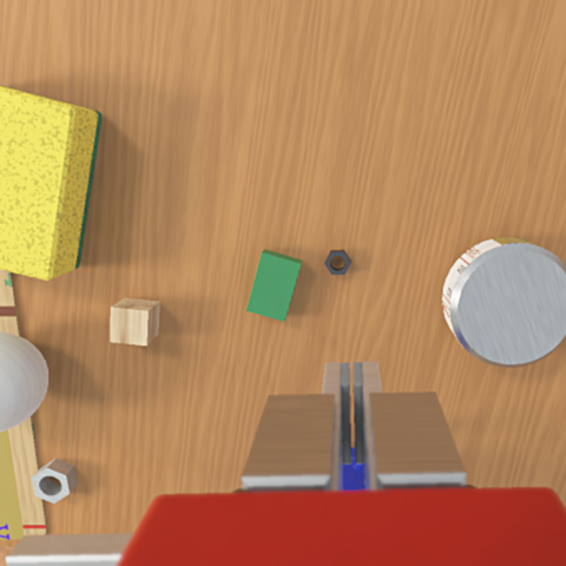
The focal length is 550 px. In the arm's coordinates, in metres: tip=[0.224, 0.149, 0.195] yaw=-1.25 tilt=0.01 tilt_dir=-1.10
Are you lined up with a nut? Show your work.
Nut: at (331, 268)
Going straight down, the gripper lands at: (345, 255)
Offset right in the image ≈ -0.009 m
Offset up in the image ≈ -0.009 m
Image right, in the arm's axes = (cos(yaw), sin(yaw)) = (cos(-1.25), sin(-1.25)) = (0.315, -0.949)
Image up, in the arm's axes = (-sin(yaw), cos(yaw)) = (0.949, 0.315)
Move = offset right × image right + offset up × image up = -0.009 × (0.315, -0.949) + (-0.009) × (0.949, 0.315) = (-0.011, 0.006) m
New position = tip + move = (0.224, 0.149) + (-0.011, 0.006) = (0.213, 0.155) m
Distance to move = √((-0.011)² + 0.006²) = 0.013 m
Lined up (within 0.02 m)? 0.013 < 0.02, so yes
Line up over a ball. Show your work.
Ball: at (4, 381)
Going straight down, the gripper lands at: (345, 255)
Offset right in the image ≈ -0.213 m
Offset up in the image ≈ -0.065 m
Image right, in the arm's axes = (cos(yaw), sin(yaw)) = (cos(-1.25), sin(-1.25)) = (0.315, -0.949)
Image up, in the arm's axes = (-sin(yaw), cos(yaw)) = (0.949, 0.315)
Move = offset right × image right + offset up × image up = -0.213 × (0.315, -0.949) + (-0.065) × (0.949, 0.315) = (-0.129, 0.182) m
New position = tip + move = (0.224, 0.149) + (-0.129, 0.182) = (0.095, 0.331) m
Distance to move = √((-0.129)² + 0.182²) = 0.223 m
Already lined up (within 0.02 m)? 0.223 ≥ 0.02, so no
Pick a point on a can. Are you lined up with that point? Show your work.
Can: at (509, 302)
Going straight down, the gripper lands at: (345, 255)
Offset right in the image ≈ 0.106 m
Offset up in the image ≈ -0.029 m
Image right, in the arm's axes = (cos(yaw), sin(yaw)) = (cos(-1.25), sin(-1.25)) = (0.315, -0.949)
Image up, in the arm's axes = (-sin(yaw), cos(yaw)) = (0.949, 0.315)
Move = offset right × image right + offset up × image up = 0.106 × (0.315, -0.949) + (-0.029) × (0.949, 0.315) = (0.006, -0.110) m
New position = tip + move = (0.224, 0.149) + (0.006, -0.110) = (0.230, 0.039) m
Distance to move = √(0.006² + (-0.110)²) = 0.110 m
Lined up (within 0.02 m)? 0.110 ≥ 0.02, so no
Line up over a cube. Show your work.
Cube: at (135, 321)
Going straight down, the gripper lands at: (345, 255)
Offset right in the image ≈ -0.142 m
Offset up in the image ≈ -0.038 m
Image right, in the arm's axes = (cos(yaw), sin(yaw)) = (cos(-1.25), sin(-1.25)) = (0.315, -0.949)
Image up, in the arm's axes = (-sin(yaw), cos(yaw)) = (0.949, 0.315)
Move = offset right × image right + offset up × image up = -0.142 × (0.315, -0.949) + (-0.038) × (0.949, 0.315) = (-0.081, 0.123) m
New position = tip + move = (0.224, 0.149) + (-0.081, 0.123) = (0.143, 0.272) m
Distance to move = √((-0.081)² + 0.123²) = 0.147 m
Already lined up (within 0.02 m)? 0.147 ≥ 0.02, so no
